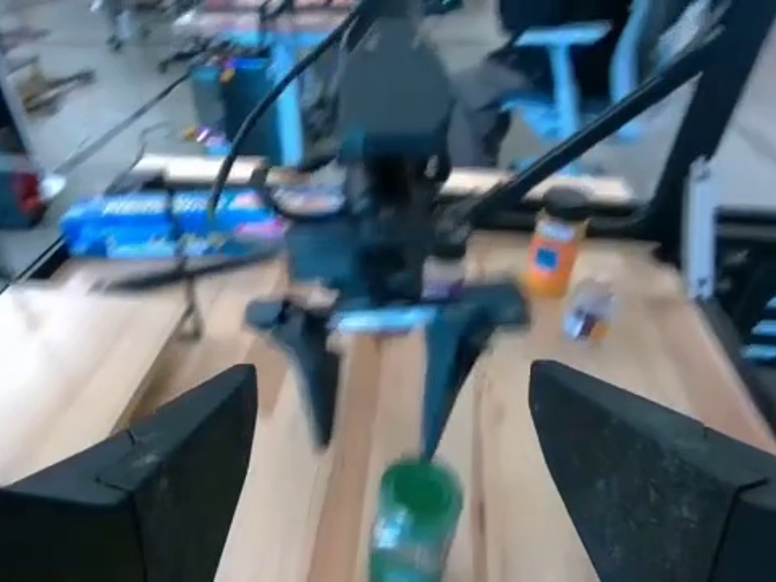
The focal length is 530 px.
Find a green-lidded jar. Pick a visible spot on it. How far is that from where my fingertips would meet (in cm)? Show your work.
Where the fingertips would meet: at (388, 386), depth ~ 11.0 cm
Green-lidded jar: at (421, 490), depth ~ 27.3 cm
Ahead = object depth - fingertip depth = 27.3 - 11.0 = 16.3 cm
Right of the fingertips ~ 3.2 cm
Down from the fingertips ~ 8.3 cm
Straight-line distance = sqrt(ahead**2 + right**2 + down**2) = sqrt(16.3**2 + 3.2**2 + 8.3**2) = 18.6 cm
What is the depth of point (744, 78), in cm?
51.8
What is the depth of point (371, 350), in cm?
50.9
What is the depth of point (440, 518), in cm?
26.2
